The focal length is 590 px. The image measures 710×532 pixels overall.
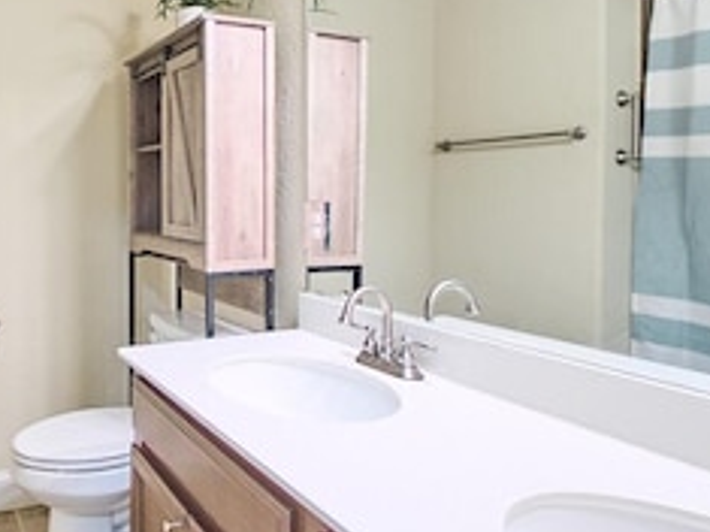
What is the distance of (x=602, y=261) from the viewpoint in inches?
44.1

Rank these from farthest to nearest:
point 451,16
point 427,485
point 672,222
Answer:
point 451,16, point 672,222, point 427,485

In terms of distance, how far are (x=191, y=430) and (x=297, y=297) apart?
64 cm

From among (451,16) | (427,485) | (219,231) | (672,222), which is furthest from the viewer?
(219,231)

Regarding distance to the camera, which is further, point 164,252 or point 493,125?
point 164,252

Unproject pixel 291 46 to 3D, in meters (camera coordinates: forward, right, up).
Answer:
(1.57, -0.20, 0.60)

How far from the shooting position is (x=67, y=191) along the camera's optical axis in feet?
6.14

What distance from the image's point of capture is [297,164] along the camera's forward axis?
5.21 feet

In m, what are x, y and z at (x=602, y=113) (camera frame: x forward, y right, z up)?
(1.09, 0.34, 0.25)

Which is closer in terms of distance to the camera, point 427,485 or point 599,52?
point 427,485

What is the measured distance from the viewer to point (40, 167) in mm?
1794

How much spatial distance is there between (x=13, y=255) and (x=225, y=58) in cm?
102

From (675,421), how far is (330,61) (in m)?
0.97

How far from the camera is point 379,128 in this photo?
1.39m

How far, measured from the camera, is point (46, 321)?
187 centimetres

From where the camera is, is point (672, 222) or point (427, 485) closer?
point (427, 485)

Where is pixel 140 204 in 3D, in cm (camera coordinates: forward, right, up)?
(193, -78, 22)

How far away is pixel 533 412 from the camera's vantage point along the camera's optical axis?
1127 millimetres

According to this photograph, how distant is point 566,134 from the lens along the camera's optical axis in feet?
3.72

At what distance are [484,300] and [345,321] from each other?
335 millimetres

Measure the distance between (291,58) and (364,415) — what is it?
93 centimetres

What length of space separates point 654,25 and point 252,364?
91cm

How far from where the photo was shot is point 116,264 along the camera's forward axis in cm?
203
